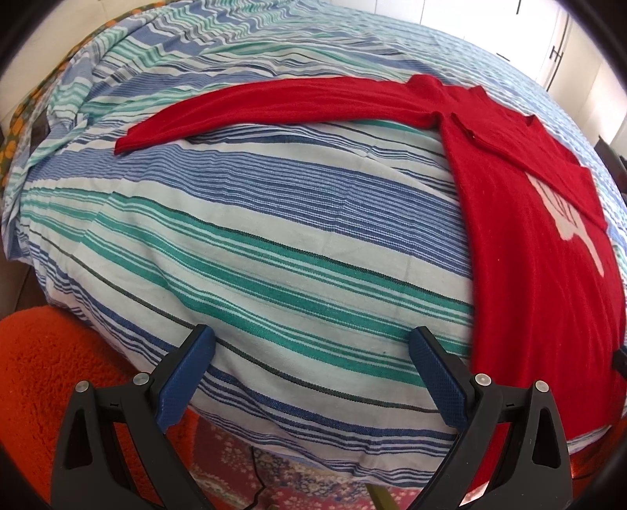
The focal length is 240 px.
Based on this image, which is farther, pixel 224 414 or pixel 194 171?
pixel 194 171

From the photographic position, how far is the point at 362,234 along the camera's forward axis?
0.418 feet

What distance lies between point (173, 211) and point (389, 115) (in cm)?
19.6

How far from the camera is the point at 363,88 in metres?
0.221

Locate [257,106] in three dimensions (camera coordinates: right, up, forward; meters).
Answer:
(-0.051, 0.148, 0.198)

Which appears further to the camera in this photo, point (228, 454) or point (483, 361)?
point (228, 454)

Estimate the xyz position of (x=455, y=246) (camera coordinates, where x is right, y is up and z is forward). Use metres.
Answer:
(0.087, 0.008, 0.126)

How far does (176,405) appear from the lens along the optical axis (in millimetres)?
63

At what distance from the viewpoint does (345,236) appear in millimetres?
127

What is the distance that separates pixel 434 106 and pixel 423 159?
0.116 metres

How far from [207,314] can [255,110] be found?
185 mm

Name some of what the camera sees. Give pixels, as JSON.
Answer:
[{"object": "orange fluffy rug", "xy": [51, 373]}]

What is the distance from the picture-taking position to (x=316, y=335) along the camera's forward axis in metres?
0.107

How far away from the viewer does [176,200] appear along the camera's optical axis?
0.136m

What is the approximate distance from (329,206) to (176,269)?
92 mm

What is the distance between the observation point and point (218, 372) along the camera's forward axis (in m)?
0.100

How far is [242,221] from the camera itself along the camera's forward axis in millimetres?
130

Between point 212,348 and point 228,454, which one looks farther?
point 228,454
